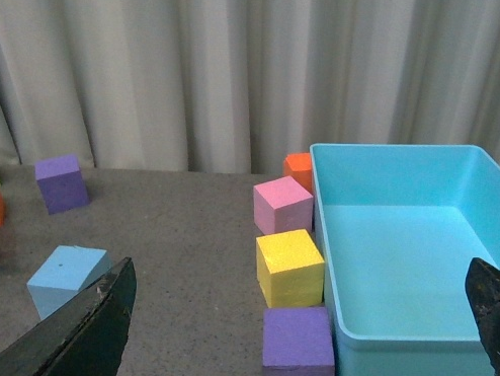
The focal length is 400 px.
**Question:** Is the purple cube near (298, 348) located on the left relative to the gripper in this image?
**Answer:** no

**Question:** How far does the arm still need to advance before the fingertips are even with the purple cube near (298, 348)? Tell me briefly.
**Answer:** 0.140 metres or so.

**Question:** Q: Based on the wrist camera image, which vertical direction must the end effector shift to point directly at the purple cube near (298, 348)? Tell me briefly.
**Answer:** Needs to go down.

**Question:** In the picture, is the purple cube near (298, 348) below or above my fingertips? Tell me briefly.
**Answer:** The purple cube near (298, 348) appears below the fingertips in the picture.

